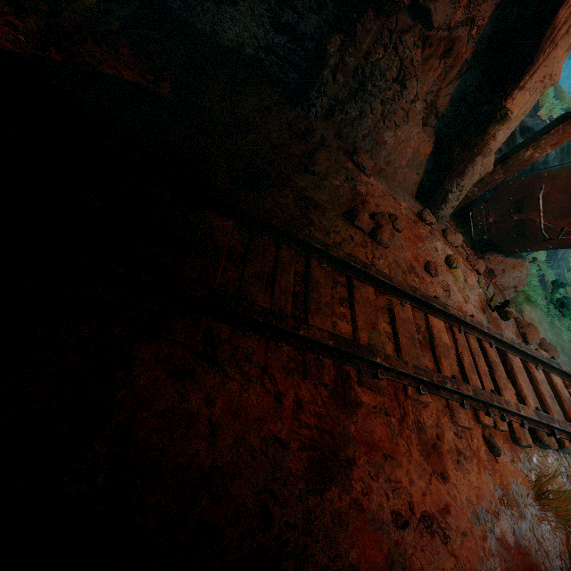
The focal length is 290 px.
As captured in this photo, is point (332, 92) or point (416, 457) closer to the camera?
point (416, 457)

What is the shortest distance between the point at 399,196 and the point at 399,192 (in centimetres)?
16

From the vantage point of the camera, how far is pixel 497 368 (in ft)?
8.55

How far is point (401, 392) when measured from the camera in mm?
1865

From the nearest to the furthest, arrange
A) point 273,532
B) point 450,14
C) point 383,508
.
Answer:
point 273,532, point 383,508, point 450,14

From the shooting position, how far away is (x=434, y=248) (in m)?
3.16

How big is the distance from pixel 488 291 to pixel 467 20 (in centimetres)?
287

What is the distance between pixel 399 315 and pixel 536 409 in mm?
1671

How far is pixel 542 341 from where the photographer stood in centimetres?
417

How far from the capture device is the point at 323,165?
267 centimetres

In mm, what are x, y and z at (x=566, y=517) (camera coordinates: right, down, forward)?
(2020, 1668, 2049)

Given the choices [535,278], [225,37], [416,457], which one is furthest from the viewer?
[535,278]

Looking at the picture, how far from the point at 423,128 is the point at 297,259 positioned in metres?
2.29

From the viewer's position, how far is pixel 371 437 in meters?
1.55

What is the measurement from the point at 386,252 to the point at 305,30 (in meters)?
2.25

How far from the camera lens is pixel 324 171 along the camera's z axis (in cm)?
275

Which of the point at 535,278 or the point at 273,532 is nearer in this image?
the point at 273,532

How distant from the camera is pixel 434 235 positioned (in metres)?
3.28

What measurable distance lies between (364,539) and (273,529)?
46 cm

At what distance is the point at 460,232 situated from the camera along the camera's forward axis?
4301 millimetres

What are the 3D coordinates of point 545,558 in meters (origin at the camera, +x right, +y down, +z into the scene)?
(1.63, 1.72, 1.79)

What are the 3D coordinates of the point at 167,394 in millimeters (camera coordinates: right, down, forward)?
(-483, 447, 1167)

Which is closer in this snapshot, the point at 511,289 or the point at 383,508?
the point at 383,508
